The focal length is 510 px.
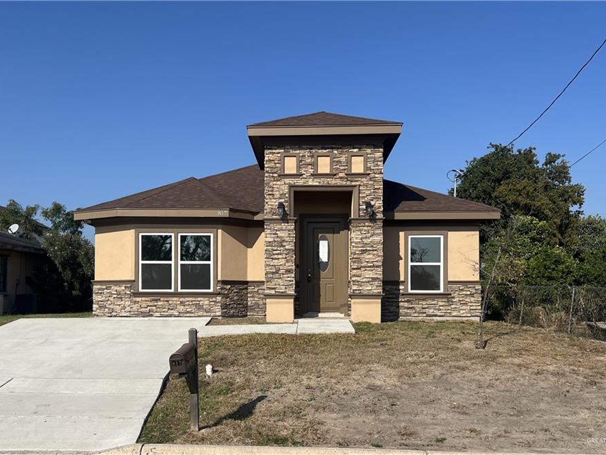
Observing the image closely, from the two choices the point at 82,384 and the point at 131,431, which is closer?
the point at 131,431

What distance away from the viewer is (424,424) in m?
6.17

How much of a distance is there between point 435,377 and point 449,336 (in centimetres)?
324

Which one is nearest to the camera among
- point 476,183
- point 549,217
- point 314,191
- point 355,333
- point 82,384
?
point 82,384

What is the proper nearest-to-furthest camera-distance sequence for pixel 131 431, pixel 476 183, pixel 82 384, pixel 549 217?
pixel 131 431 → pixel 82 384 → pixel 549 217 → pixel 476 183

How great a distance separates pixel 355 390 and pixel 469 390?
5.36 ft

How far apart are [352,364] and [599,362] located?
432cm

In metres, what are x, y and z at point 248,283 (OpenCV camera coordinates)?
(-1.54, 1.57, 14.38)

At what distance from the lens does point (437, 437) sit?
227 inches

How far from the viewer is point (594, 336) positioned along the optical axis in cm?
1149

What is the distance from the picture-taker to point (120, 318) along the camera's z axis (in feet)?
45.1

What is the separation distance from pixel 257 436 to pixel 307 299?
27.9 feet

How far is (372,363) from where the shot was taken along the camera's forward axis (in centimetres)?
867

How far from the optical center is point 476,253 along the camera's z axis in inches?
561

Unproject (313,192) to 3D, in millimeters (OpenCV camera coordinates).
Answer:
(297, -939, 13894)

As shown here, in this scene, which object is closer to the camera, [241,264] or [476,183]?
[241,264]

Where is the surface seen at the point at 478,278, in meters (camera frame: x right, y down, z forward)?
(4.81, 1.40, 14.09)

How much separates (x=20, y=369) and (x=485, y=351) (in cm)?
834

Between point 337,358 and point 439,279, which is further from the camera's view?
point 439,279

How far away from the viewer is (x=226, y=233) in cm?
1402

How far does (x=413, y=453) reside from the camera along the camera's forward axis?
5260 millimetres

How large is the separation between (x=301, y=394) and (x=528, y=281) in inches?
421

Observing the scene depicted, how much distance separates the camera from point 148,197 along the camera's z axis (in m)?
14.6
